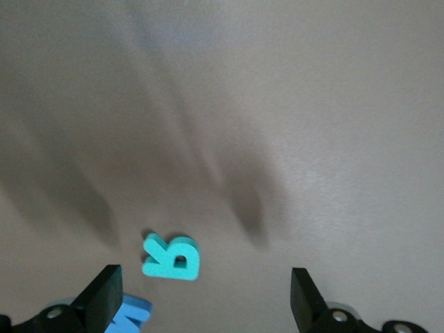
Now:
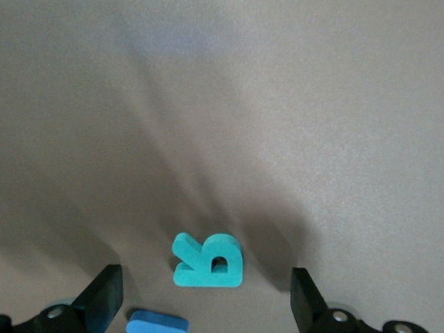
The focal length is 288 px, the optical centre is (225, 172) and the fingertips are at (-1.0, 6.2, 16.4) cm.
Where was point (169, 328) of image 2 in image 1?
[136, 308]
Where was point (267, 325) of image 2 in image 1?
[216, 311]
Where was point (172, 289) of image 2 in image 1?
[141, 277]
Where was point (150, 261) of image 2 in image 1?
[125, 253]
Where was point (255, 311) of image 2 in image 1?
[206, 299]
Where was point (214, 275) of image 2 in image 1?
[176, 269]
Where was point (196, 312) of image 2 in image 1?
[159, 297]
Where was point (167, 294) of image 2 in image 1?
[136, 281]
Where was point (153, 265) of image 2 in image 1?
[127, 257]
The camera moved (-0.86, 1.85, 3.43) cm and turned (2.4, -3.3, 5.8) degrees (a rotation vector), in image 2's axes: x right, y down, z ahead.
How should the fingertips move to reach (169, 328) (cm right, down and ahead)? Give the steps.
Match in image 1: (136, 308)
Lens distortion: small
With the camera's turn undone = (136, 308) rotated by (-2.4, 3.3, -5.8) degrees = (167, 328)
Disparity in x = 167 - 169 = -2 px, too small to triangulate
Depth ~ 14.8 cm
Right of the camera = (x - centre x) * depth / focal length = (169 - 225) * 14.8 / 288 = -2.9 cm
Down from the camera = (y - centre y) * depth / focal length = (328 - 172) * 14.8 / 288 = 8.0 cm
Offset = (right, down, depth) - fingertips = (-2.9, 8.0, 14.8) - (-1.0, 6.2, 16.4) = (-1.9, 1.8, -1.6) cm
Between the fingers? maybe
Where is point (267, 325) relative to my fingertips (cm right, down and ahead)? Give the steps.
Match in image 1: (216, 311)
Lens distortion: small, but the point shifts too little to triangulate reliably
Depth ~ 15.5 cm
Right of the camera = (x - centre x) * depth / focal length = (267 - 225) * 15.5 / 288 = 2.3 cm
Down from the camera = (y - centre y) * depth / focal length = (325 - 172) * 15.5 / 288 = 8.2 cm
Offset = (right, down, depth) - fingertips = (2.3, 8.2, 15.5) - (-1.0, 6.2, 16.4) = (3.3, 2.0, -0.9) cm
Between the fingers? no
